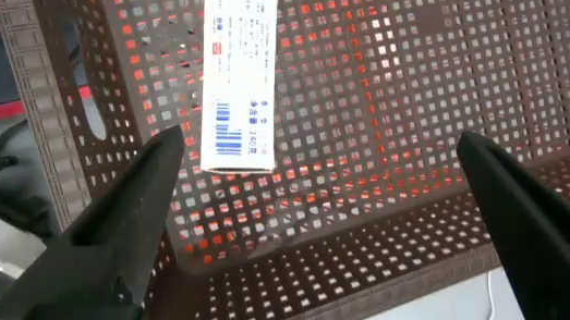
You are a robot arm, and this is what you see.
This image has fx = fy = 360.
> how far away is the point at (111, 91) from the camera in this shot
0.241 m or so.
> Relative to the camera, is the point at (419, 195) nearer than the point at (114, 101)? Answer yes or no.
No
> For this image, determine the depth of the point at (14, 22).
Roughly 0.180 m.
> distance from camera to the point at (521, 154)?
It's 0.310 m away.
> The point at (244, 82) is how far from the camera?
Looks like 0.206 m.
